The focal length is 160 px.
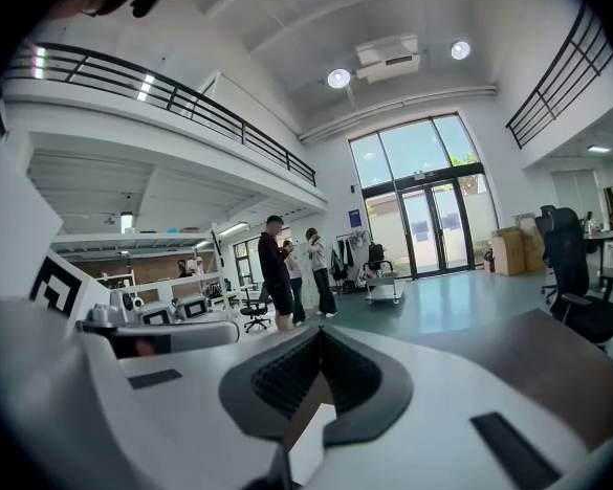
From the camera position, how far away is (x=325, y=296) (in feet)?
8.965

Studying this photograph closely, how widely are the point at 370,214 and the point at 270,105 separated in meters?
3.857

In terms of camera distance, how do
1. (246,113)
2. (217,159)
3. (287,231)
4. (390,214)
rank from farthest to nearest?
(287,231)
(390,214)
(246,113)
(217,159)

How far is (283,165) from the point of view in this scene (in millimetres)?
3373

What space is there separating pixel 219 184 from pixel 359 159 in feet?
12.295

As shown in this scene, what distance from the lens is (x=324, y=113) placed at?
13.642ft

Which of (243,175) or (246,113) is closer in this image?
(243,175)

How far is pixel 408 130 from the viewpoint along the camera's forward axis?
3385 millimetres

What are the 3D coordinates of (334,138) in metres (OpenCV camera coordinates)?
(0.808, -3.272, 4.266)

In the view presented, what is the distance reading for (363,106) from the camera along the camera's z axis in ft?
11.346

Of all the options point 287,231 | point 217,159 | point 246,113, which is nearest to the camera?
point 217,159

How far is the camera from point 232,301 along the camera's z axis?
532.2 centimetres

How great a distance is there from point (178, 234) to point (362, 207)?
3824mm

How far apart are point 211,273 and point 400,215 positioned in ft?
13.701

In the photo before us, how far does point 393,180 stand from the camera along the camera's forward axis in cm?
365.9

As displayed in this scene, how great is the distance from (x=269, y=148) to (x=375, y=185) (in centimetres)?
282.7

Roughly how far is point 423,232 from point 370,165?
235.7cm

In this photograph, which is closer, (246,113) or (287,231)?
(246,113)

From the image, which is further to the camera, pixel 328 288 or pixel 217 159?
pixel 328 288

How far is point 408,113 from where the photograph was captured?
3081 mm

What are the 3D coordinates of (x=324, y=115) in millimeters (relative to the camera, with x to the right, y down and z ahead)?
(476, -4092, 4165)

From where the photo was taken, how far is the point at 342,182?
4174mm

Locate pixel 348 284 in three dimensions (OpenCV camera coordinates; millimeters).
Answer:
(1056, 1003, 3837)
